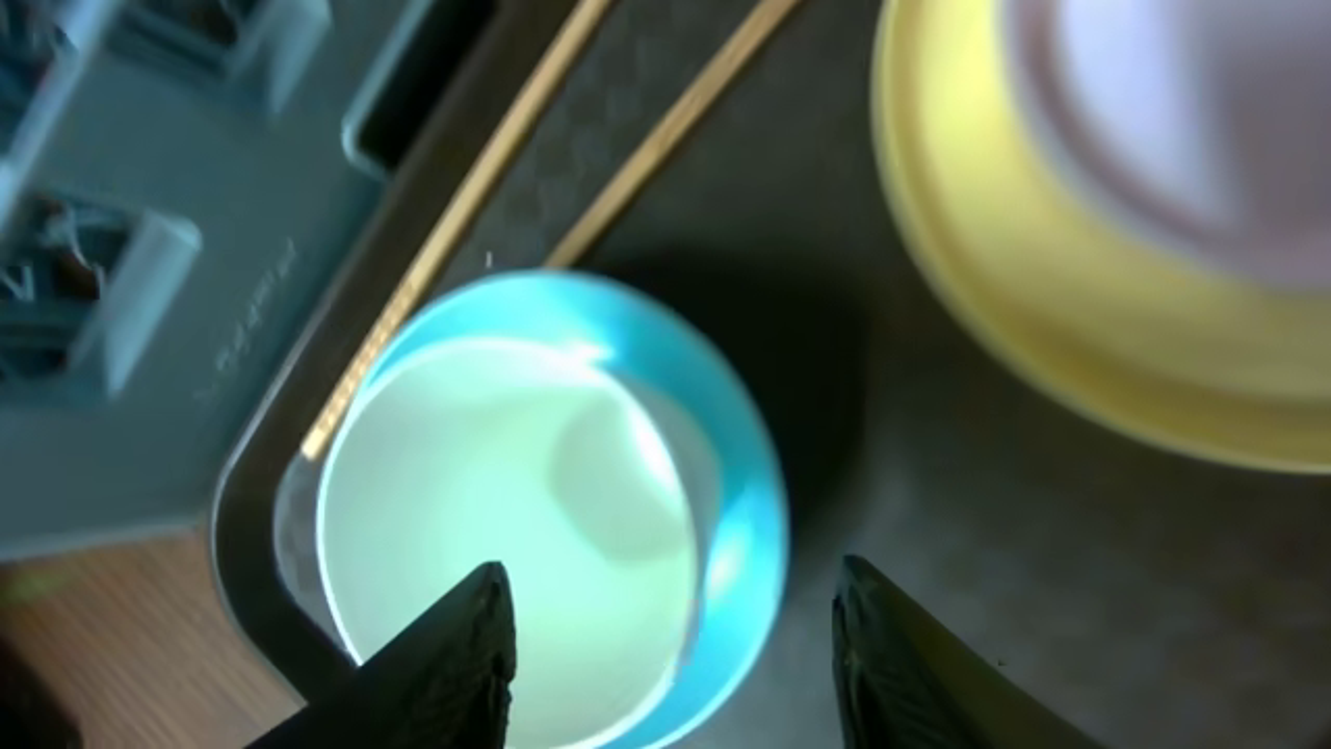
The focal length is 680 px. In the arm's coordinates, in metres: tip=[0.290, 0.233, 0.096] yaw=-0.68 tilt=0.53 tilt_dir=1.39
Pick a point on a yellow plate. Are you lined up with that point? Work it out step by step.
Yellow plate: at (1180, 352)
Spot straight below the gripper: (720, 546)
Error right in the picture ≈ 0.103 m
Error up in the picture ≈ 0.042 m
Picture right, in the arm's axes = (cos(yaw), sin(yaw)) = (cos(-0.68), sin(-0.68)) = (0.778, -0.629)
Picture up, in the arm's axes = (-sin(yaw), cos(yaw)) = (0.629, 0.778)
Move = error right × picture right + error up × picture up = 0.103 × (0.778, -0.629) + 0.042 × (0.629, 0.778) = (0.107, -0.032) m
Goal = tip + move = (0.290, 0.233) + (0.107, -0.032) = (0.397, 0.201) m
Length of the move = √(0.107² + (-0.032)²) = 0.112 m
Lined up (within 0.02 m)? 0.112 ≥ 0.02, so no
